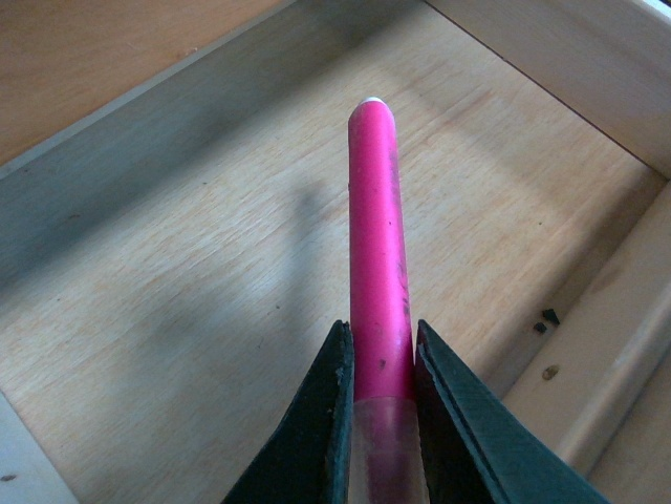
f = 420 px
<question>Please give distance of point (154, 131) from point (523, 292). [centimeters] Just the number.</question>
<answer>22.3</answer>
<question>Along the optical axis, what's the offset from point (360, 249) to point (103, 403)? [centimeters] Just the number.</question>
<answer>7.1</answer>
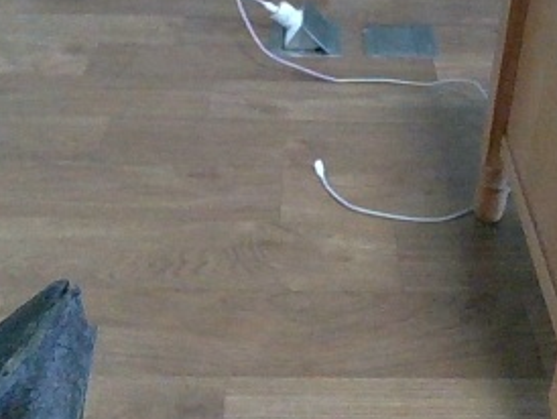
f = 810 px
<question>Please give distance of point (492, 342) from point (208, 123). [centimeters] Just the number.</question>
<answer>53.7</answer>
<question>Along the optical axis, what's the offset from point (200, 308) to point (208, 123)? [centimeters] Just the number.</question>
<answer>29.4</answer>
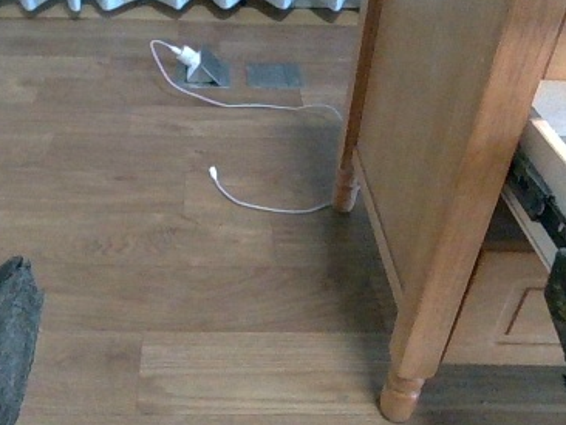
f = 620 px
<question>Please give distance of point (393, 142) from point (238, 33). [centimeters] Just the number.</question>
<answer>102.6</answer>
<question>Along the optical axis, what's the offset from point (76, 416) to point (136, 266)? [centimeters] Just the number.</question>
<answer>19.5</answer>
